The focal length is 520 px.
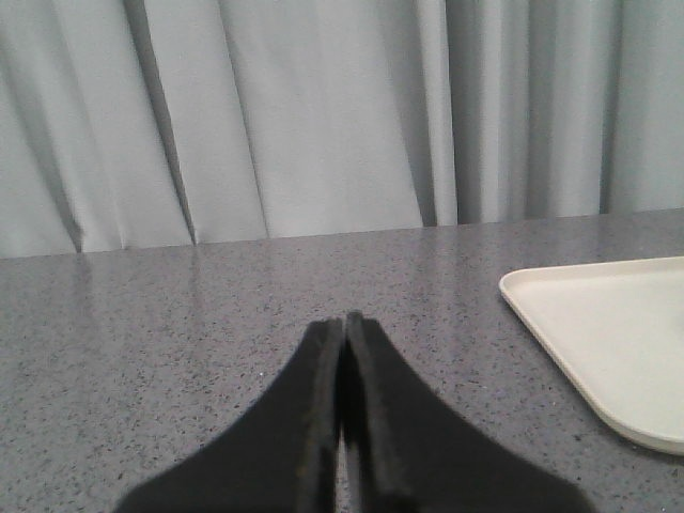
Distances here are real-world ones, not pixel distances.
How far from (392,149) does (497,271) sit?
0.689ft

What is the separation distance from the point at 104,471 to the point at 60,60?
0.491 meters

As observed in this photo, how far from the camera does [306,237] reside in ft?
2.056

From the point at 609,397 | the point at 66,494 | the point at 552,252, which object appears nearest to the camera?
the point at 66,494

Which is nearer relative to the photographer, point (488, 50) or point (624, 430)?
point (624, 430)

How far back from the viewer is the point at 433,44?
58.3 centimetres

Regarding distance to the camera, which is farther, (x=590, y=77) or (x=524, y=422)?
(x=590, y=77)

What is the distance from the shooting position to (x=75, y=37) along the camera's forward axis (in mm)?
566

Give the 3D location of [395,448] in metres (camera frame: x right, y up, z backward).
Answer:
(0.007, -0.027, -0.066)

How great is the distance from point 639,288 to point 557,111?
0.932ft

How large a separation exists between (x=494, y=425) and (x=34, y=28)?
60.9 cm

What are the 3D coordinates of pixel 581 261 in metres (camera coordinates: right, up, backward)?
(0.220, -0.026, -0.486)

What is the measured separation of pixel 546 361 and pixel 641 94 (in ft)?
1.471

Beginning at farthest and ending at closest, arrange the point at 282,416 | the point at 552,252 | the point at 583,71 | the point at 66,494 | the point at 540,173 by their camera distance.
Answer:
the point at 540,173 → the point at 583,71 → the point at 552,252 → the point at 66,494 → the point at 282,416

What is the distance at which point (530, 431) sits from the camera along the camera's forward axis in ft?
0.869

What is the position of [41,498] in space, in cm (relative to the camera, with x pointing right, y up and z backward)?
(-14.1, -12.4, -24.5)

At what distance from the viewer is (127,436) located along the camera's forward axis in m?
0.287

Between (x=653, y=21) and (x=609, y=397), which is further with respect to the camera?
(x=653, y=21)

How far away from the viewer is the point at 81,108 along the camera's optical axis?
600mm

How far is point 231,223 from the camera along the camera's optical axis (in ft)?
2.077

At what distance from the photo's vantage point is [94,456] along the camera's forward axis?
0.892 feet

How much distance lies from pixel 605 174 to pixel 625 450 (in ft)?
1.593

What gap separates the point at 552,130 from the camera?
0.634m
